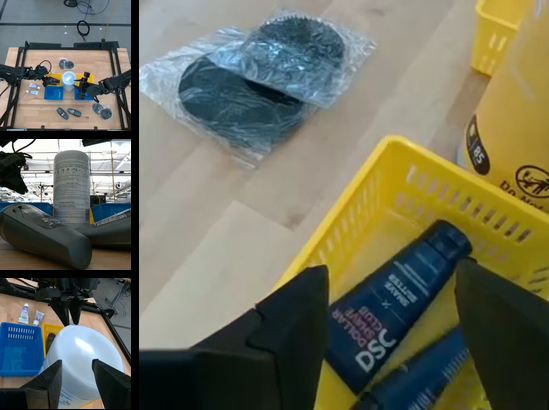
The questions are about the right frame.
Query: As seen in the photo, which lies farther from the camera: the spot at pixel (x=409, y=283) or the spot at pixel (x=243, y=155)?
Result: the spot at pixel (x=243, y=155)
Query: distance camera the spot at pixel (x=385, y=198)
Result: 9.2 in
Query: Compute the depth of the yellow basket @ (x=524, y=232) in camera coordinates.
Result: 7.6 in
